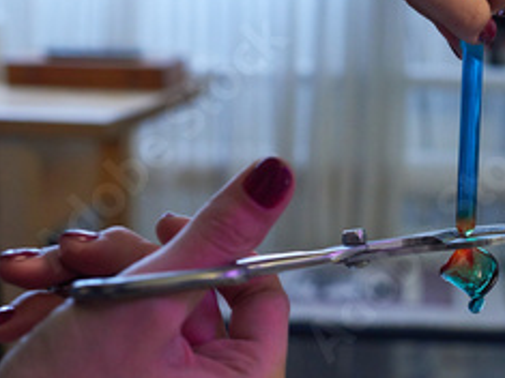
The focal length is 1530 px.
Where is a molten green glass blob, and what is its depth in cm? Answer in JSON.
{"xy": [471, 273], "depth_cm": 48.8}
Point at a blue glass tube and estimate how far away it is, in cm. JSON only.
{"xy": [469, 134], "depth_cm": 48.3}
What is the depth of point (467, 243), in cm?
47.5
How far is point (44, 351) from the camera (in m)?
0.424
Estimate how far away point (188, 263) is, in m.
0.443
